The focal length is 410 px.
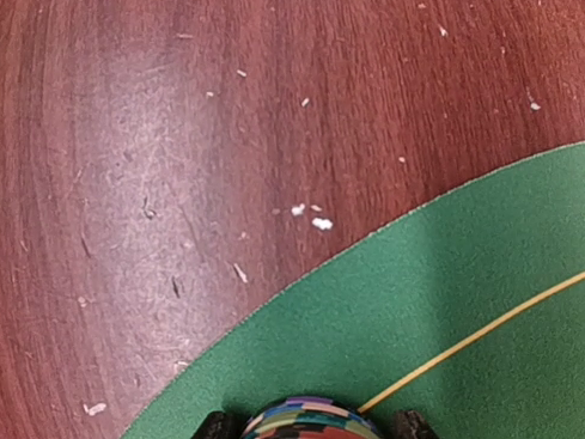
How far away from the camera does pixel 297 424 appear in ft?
0.250

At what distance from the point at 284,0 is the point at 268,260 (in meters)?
0.073

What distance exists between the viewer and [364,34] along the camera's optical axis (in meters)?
0.104

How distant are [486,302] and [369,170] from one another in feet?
0.151

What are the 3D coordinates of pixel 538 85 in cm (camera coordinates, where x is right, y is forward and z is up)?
(7.3, 10.1, 4.0)

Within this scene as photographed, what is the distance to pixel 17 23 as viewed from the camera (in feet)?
0.363

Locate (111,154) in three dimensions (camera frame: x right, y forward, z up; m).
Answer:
(-0.050, 0.105, 0.018)

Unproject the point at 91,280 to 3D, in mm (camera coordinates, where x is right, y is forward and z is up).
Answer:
(-56, 103, -17)

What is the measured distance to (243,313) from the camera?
10.0 centimetres

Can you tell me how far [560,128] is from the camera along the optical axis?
0.326ft

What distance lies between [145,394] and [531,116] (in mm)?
133

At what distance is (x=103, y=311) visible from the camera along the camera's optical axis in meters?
0.102

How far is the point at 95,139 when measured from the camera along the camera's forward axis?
0.105 metres

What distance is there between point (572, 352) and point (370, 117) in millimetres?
88

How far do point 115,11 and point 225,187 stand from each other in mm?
69

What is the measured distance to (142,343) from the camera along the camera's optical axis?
10.1 centimetres

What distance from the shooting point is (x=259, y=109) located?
104 millimetres

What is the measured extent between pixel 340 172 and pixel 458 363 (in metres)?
0.058
